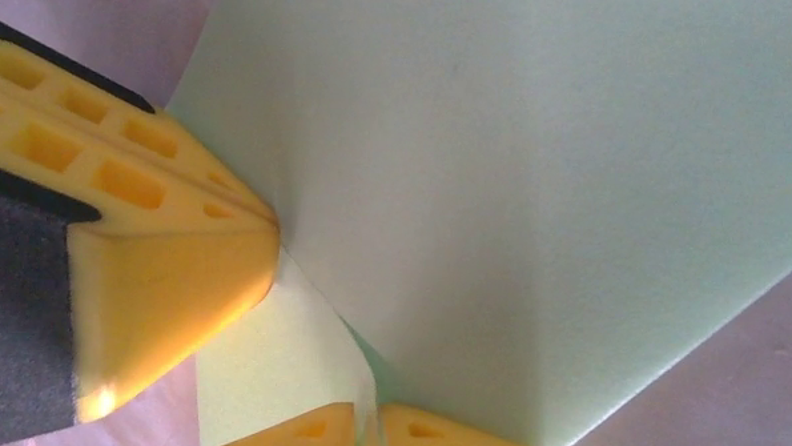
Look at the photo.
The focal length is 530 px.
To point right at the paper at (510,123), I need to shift 1.9 cm to the right and 5.4 cm up.
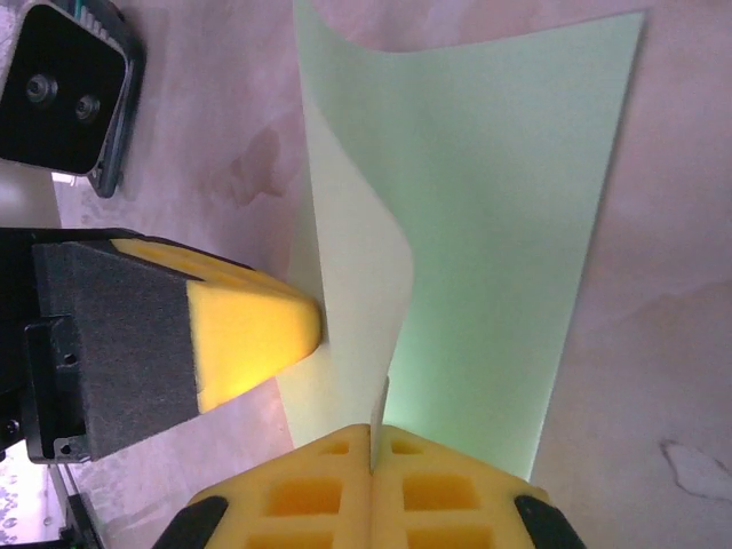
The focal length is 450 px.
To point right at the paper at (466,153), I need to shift 2.2 cm to the right and 5.4 cm up.
